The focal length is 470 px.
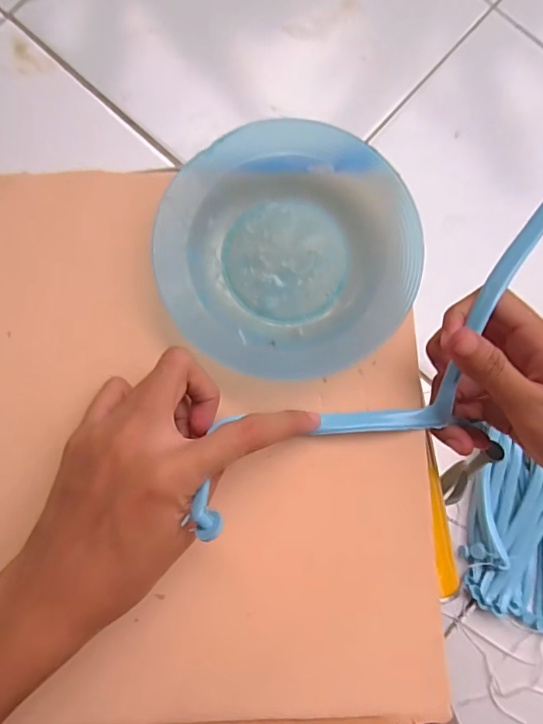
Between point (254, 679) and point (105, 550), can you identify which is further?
point (254, 679)

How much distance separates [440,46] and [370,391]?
493 mm

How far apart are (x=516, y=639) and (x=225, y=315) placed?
1.476 feet

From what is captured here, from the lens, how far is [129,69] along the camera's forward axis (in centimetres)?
54.7

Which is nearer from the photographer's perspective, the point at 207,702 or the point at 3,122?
the point at 207,702

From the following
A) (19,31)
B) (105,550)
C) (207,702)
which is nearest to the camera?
(105,550)

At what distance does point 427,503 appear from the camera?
23.9cm

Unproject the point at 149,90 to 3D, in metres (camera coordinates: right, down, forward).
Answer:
(-0.143, -0.318, 0.549)

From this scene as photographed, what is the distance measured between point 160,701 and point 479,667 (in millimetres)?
370

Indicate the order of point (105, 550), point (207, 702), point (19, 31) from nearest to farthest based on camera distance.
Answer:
point (105, 550)
point (207, 702)
point (19, 31)

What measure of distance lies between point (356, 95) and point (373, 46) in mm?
66

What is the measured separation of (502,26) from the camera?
53.7cm

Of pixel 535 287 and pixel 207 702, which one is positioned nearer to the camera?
pixel 207 702

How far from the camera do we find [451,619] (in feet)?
1.495

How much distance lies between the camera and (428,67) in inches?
21.02

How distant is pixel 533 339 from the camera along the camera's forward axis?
0.218 m

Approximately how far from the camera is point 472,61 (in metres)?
0.532

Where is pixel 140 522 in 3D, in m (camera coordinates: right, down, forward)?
(-0.053, 0.065, 0.190)

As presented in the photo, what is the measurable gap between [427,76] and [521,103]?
108 mm

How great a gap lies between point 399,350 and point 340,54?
0.467m

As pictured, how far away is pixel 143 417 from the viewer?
0.200 metres

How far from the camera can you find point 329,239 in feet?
0.825

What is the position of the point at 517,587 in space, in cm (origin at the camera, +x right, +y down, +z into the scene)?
(23.8, 21.8, 45.4)
